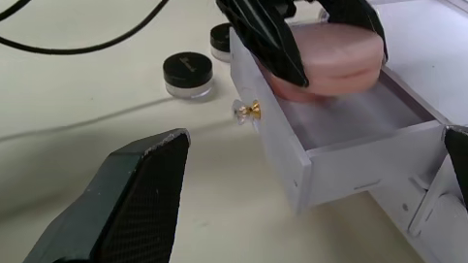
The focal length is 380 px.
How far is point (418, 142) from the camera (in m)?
0.23
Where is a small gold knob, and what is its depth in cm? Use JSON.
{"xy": [243, 113], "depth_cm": 25.7}
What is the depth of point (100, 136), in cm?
36.5
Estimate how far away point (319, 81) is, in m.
0.20
